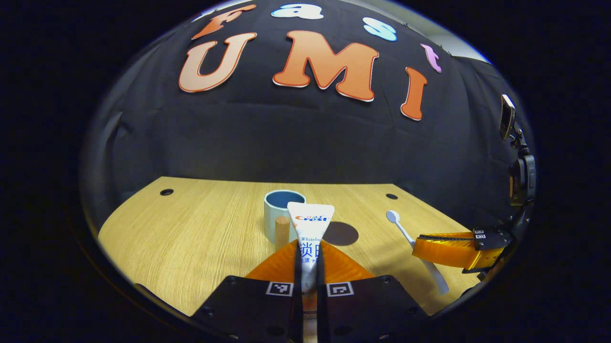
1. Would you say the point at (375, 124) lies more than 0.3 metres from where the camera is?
yes
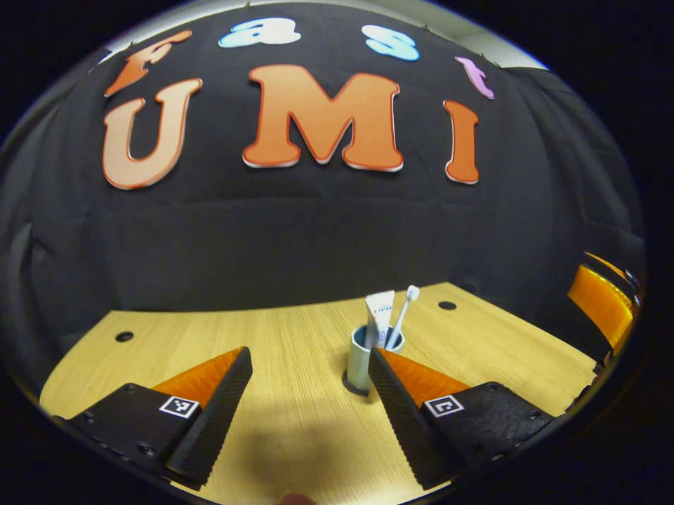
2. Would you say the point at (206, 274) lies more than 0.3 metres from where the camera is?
yes
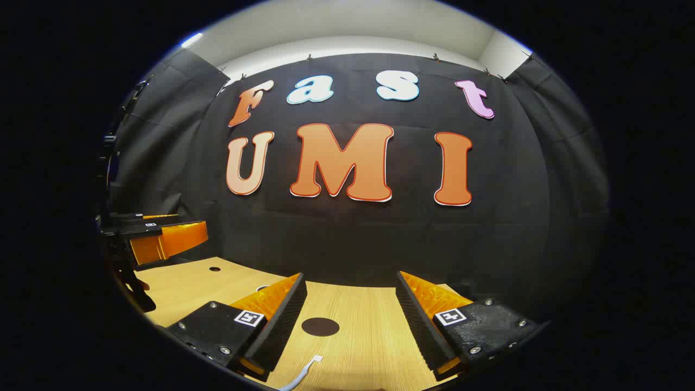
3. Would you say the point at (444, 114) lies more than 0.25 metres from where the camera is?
yes
